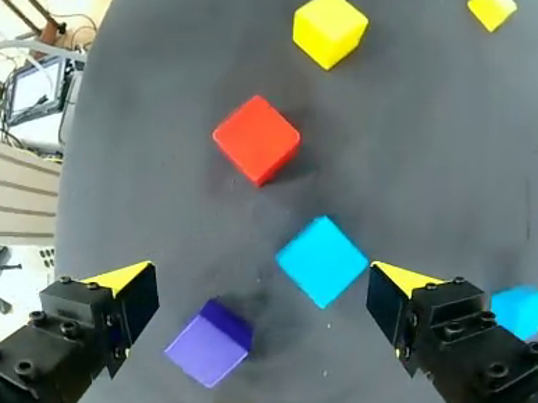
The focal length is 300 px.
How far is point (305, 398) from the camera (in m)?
0.132
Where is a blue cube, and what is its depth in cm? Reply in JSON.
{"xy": [320, 259], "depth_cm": 12.1}
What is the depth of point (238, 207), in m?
0.155
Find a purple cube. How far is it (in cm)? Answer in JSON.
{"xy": [207, 343], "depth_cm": 11.2}
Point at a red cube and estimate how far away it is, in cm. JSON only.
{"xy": [256, 136], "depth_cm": 13.2}
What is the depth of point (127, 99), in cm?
16.8
